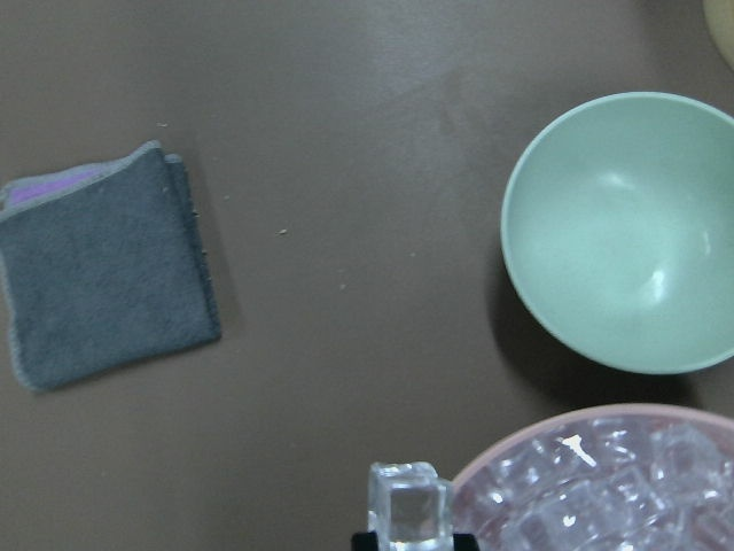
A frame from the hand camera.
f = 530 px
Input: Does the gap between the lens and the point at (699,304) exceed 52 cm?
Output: no
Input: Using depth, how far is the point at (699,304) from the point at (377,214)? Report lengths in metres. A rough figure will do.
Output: The 3D distance between the point at (699,304) and the point at (377,214) comes to 0.18 m.
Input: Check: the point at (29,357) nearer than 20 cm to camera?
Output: no
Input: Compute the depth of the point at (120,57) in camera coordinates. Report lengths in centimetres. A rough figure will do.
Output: The z-distance from the camera to the point at (120,57) is 35 cm.
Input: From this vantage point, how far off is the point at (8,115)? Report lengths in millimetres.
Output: The point at (8,115) sits 352 mm from the camera.
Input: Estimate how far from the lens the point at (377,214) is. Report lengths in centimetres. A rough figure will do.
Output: The camera sees the point at (377,214) at a depth of 32 cm.
